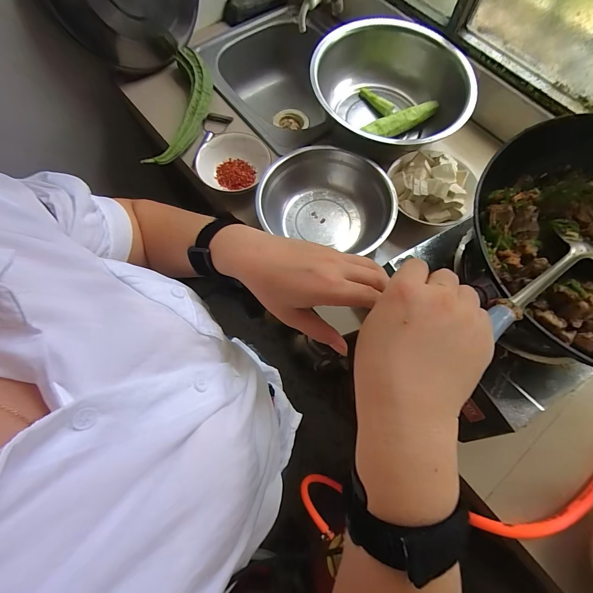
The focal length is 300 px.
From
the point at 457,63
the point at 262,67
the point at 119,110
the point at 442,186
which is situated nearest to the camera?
the point at 442,186

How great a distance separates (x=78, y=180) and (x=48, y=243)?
101 mm

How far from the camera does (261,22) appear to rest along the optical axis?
2.591 ft

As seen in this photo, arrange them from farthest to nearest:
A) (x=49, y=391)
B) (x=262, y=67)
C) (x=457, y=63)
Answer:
(x=262, y=67) > (x=457, y=63) > (x=49, y=391)

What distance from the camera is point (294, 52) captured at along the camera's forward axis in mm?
822

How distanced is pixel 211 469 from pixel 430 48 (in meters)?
0.85

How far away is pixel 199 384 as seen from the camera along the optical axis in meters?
0.21

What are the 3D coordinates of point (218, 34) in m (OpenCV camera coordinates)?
(-0.197, -0.663, 0.770)

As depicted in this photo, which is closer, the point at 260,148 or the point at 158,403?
the point at 158,403

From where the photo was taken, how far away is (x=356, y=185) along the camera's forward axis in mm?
612

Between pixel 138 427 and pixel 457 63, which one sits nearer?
pixel 138 427

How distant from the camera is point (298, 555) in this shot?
0.75 meters

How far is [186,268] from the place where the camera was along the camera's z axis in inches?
12.42

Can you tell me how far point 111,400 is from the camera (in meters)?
0.17

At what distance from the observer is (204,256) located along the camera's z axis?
0.28 meters

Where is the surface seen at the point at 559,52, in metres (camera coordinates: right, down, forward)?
(0.541, -0.501, 0.627)

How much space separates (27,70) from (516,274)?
1.12m

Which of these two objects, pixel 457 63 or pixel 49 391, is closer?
pixel 49 391

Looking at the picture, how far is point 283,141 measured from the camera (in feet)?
2.32

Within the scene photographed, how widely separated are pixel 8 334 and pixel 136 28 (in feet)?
2.66

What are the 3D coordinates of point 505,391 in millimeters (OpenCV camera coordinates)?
(284, 129, 414)

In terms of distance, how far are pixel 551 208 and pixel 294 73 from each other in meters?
0.77

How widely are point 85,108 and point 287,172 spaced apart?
0.63m
